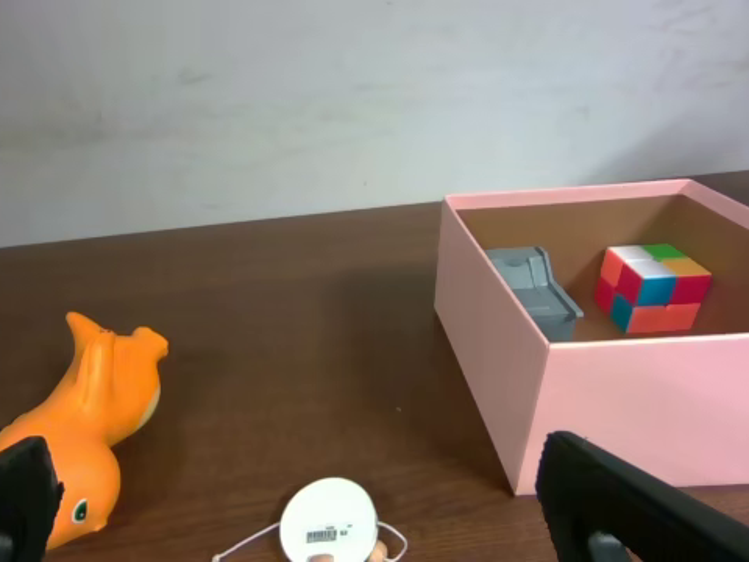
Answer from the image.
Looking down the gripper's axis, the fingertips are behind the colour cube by 10.0 in.
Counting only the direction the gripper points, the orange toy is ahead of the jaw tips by 5.8 in.
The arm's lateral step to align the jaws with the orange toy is 4.4 in to the left.
